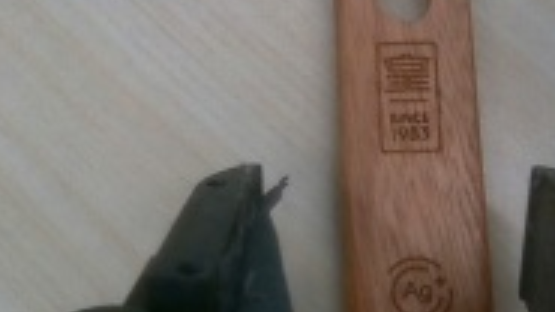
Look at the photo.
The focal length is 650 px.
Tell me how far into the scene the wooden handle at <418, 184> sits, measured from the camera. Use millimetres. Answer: I'd estimate 114 millimetres.
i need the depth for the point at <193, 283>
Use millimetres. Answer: The point at <193, 283> sits about 68 millimetres away.
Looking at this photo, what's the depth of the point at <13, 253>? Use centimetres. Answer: I'd estimate 13.0 centimetres.
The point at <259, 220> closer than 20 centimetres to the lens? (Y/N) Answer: Y
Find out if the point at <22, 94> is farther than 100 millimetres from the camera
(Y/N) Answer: Y
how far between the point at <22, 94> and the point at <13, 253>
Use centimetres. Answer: Around 3.2 centimetres, point to point.
